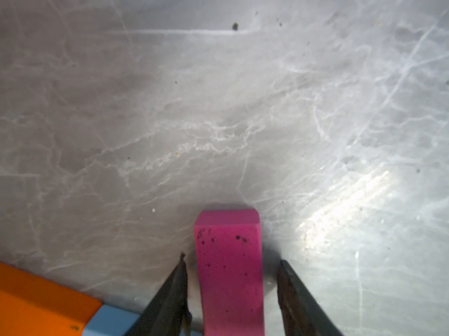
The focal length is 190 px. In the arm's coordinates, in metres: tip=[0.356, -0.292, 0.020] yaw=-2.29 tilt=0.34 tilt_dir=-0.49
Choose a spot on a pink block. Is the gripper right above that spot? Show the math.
Pink block: pixel (227, 232)
Spot straight below the gripper: (234, 271)
Offset right in the picture ≈ -0.001 m
Offset up in the picture ≈ 0.026 m
Picture right, in the arm's axes = (cos(yaw), sin(yaw)) = (cos(-2.29), sin(-2.29)) = (-0.659, -0.752)
Picture up, in the arm's axes = (-sin(yaw), cos(yaw)) = (0.752, -0.659)
Move = offset right · picture right + offset up · picture up = -0.001 · (-0.659, -0.752) + 0.026 · (0.752, -0.659) = (0.020, -0.016) m
Target = tip + move = (0.356, -0.292) + (0.020, -0.016) = (0.376, -0.308) m
Distance to move = √(0.020² + (-0.016)²) = 0.026 m
Lined up (within 0.02 m)? 0.026 ≥ 0.02, so no
